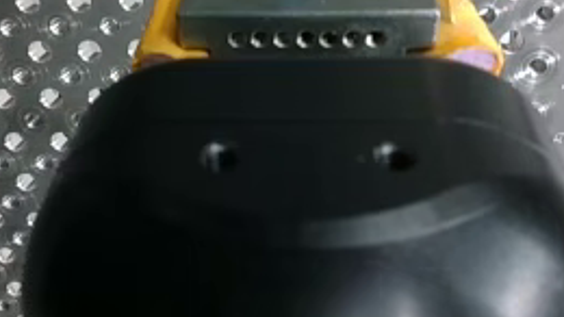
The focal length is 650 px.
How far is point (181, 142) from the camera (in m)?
0.079
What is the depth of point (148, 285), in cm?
7.0
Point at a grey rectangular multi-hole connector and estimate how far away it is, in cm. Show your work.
Position in the image: (356, 9)
Edge pixels: (180, 5), (436, 2)
Size in the image = √((436 − 180)² + (5 − 2)²) = 256 px
Actual size ≈ 4.7 cm
Depth = focal length × actual size / size in the image = 650 × 4.7 / 256 = 11.9 cm
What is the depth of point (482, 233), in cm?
7.1
